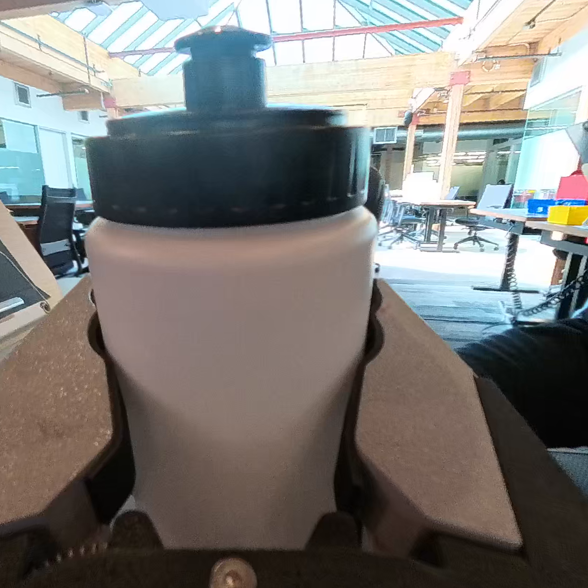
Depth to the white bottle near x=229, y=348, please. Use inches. approx. 2.9 inches
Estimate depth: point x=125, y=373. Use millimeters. approx. 81 millimeters
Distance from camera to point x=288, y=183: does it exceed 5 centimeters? yes
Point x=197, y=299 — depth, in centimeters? approx. 6.8 centimeters
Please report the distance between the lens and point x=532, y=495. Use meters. approx. 0.069 meters
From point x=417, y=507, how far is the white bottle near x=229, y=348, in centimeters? approx. 4.0 centimeters
